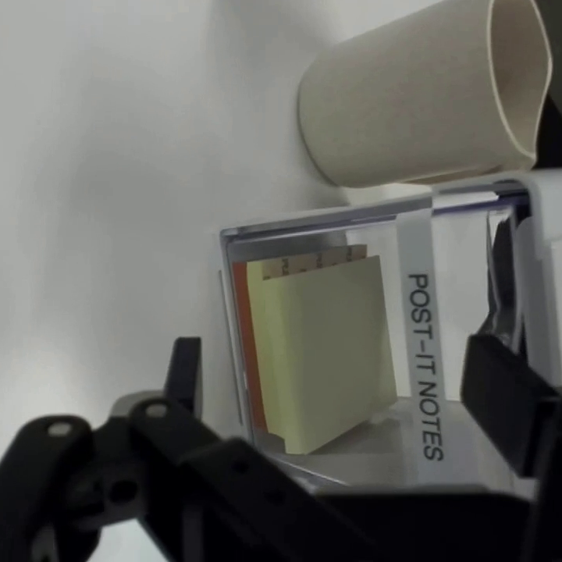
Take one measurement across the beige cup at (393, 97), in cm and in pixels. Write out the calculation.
Actual size ~ 12.4 cm
Opposite edges: (298, 111), (549, 75)
Size in pixels = sqrt((549 - 298)**2 + (111 - 75)**2) = 254 px
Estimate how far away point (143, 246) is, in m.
0.234
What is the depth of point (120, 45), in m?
0.228
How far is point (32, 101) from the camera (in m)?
0.202
